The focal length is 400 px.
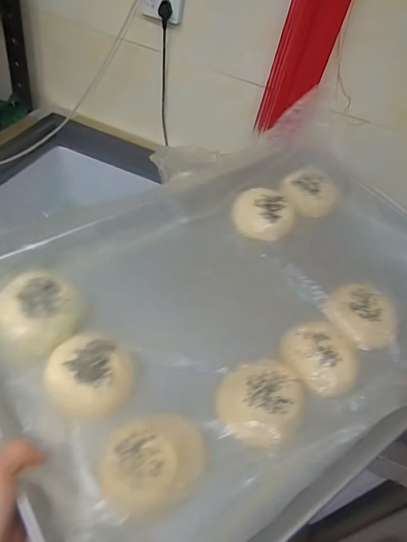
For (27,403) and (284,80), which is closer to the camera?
(27,403)

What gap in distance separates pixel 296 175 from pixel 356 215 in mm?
118

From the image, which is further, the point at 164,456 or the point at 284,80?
the point at 284,80

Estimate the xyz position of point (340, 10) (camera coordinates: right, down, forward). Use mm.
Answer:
(296, -564, 858)

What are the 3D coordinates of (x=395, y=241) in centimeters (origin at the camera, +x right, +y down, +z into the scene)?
(28.9, -4.4, 59.6)

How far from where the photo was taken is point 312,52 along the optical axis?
921 millimetres

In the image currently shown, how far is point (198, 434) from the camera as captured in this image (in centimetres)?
39.4

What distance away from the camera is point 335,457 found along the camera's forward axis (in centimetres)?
40.8

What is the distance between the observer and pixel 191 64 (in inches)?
43.97

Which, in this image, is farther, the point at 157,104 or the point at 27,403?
the point at 157,104

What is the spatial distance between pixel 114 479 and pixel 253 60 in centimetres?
108.1

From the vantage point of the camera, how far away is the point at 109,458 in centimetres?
37.5

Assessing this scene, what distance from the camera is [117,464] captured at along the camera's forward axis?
37.2 cm

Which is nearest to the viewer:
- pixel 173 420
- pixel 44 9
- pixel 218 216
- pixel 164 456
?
pixel 164 456

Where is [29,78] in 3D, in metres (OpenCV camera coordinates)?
(-0.526, -0.581, 1.198)

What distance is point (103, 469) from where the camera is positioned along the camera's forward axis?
36.7 cm

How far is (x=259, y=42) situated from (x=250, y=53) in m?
0.037

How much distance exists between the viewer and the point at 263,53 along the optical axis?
1074mm

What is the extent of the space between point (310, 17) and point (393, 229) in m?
0.590

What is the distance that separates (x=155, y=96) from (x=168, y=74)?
0.073 metres

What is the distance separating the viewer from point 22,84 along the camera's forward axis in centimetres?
120.7

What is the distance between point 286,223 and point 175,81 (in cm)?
76.2

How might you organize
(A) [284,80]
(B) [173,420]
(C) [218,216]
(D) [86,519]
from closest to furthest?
(D) [86,519] < (B) [173,420] < (C) [218,216] < (A) [284,80]
